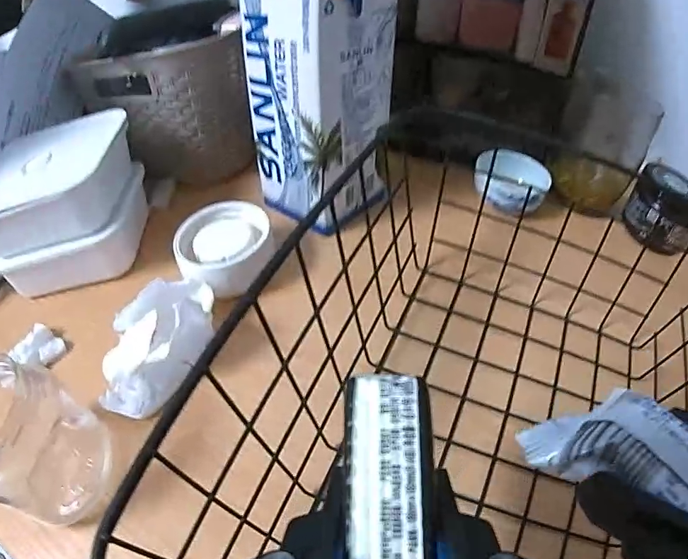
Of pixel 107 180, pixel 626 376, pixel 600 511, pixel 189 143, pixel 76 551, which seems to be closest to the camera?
pixel 600 511

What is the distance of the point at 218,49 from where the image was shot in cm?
28.9

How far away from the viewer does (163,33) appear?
0.29m

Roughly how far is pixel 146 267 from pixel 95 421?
5.62 inches

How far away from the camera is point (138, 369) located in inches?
8.91

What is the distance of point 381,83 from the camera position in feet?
0.93

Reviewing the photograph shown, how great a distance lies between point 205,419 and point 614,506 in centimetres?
21.5

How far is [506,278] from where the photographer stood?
30.5cm

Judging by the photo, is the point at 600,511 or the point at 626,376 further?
the point at 626,376

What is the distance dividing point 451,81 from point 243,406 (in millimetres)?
311

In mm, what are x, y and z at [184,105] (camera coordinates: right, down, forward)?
(-129, -146, 319)

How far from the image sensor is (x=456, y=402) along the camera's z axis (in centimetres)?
23.9

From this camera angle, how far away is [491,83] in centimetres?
33.5

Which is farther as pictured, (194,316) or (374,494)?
(194,316)

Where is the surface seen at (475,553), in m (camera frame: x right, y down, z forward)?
(0.026, 0.055, 0.072)

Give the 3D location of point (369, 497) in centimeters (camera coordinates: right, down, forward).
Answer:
(0.5, 4.6, 8.3)

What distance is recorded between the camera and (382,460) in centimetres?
8.8

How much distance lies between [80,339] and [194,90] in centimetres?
20.6

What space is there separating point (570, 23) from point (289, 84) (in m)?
0.22

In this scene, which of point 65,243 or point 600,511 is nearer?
point 600,511

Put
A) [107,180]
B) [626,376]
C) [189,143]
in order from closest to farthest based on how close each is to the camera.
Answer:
[626,376] < [107,180] < [189,143]

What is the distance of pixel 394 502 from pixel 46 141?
36.8cm

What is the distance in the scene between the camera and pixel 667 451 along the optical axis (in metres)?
0.09
